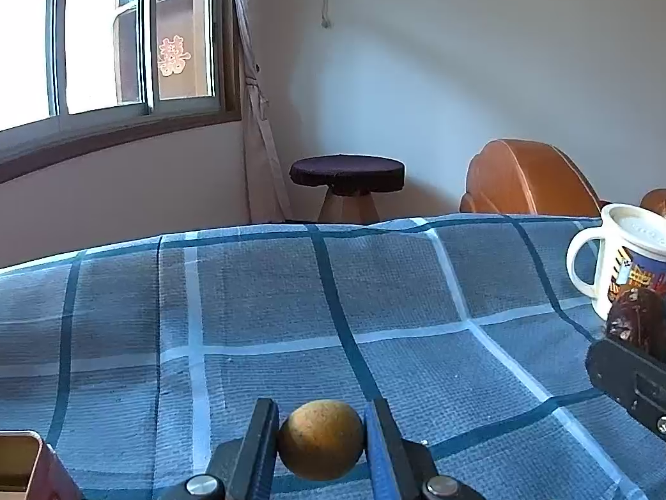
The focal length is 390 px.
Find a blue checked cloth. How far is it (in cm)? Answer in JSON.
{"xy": [250, 315], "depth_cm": 28.5}
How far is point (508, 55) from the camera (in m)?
1.790
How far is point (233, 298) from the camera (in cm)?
29.1
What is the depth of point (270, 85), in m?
2.266
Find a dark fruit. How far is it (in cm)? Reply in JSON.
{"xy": [639, 321], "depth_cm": 9.6}
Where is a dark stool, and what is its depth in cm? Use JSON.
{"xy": [348, 176], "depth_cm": 191.1}
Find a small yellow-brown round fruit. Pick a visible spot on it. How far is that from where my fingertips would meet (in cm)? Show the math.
Where the fingertips would meet: at (316, 411), depth: about 13.1 cm
Small yellow-brown round fruit: at (321, 439), depth: about 10.7 cm
Ahead = object depth - fingertip depth = 10.7 - 13.1 = -2.4 cm
Right of the fingertips: about 0.1 cm
Down from the fingertips: about 0.2 cm
Distance = sqrt(ahead^2 + right^2 + down^2) = sqrt((-2.4)^2 + 0.1^2 + 0.2^2) = 2.4 cm
